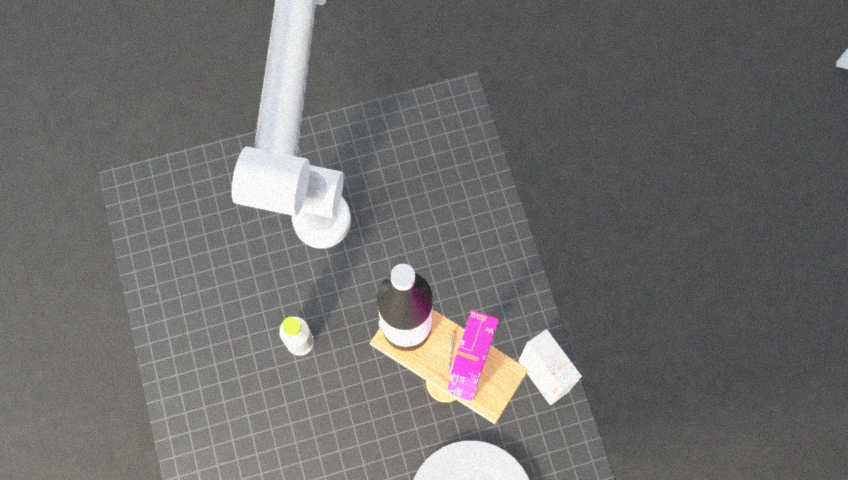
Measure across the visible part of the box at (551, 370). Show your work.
Real size: about 10.1 cm
Opposite edges: (529, 341), (567, 392)
Size in pixels = sqrt((567 - 529)^2 + (392 - 341)^2) = 64 px
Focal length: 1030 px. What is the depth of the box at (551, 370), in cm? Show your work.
Distance from the camera = focal length * real size / size in pixels = 1030 * 10.1 / 64 = 162.5 cm
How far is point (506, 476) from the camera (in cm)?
174.4
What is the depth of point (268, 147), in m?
1.398
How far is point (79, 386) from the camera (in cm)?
255.3
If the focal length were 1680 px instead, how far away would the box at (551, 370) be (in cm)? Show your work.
Distance from the camera = focal length * real size / size in pixels = 1680 * 10.1 / 64 = 265.1 cm
